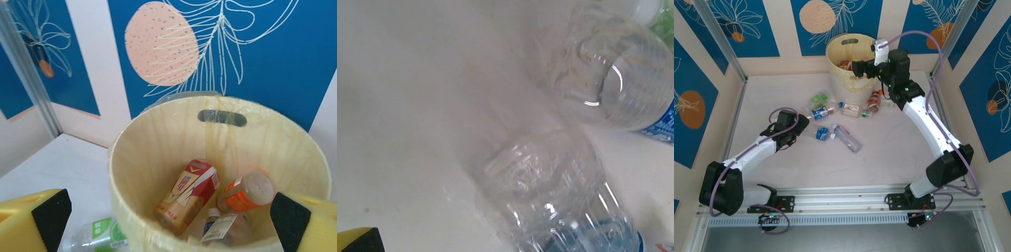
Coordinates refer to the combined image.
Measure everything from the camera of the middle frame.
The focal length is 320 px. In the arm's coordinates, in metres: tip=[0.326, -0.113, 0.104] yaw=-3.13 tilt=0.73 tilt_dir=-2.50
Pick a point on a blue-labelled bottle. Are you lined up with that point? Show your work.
Blue-labelled bottle: pixel (565, 237)
Spot straight below the gripper: (442, 187)
Offset right in the image ≈ 0.066 m
Offset up in the image ≈ -0.036 m
Image right, in the arm's axes = (cos(yaw), sin(yaw)) = (cos(-3.13), sin(-3.13)) = (-1.000, -0.012)
Image up, in the arm's axes = (-sin(yaw), cos(yaw)) = (0.012, -1.000)
Move = offset right × image right + offset up × image up = 0.066 × (-1.000, -0.012) + (-0.036) × (0.012, -1.000) = (-0.066, 0.035) m
New position = tip + move = (0.326, -0.113) + (-0.066, 0.035) = (0.260, -0.078) m
Length of the move = √((-0.066)² + 0.035²) = 0.075 m
Lined up (within 0.02 m)? 0.075 ≥ 0.02, so no
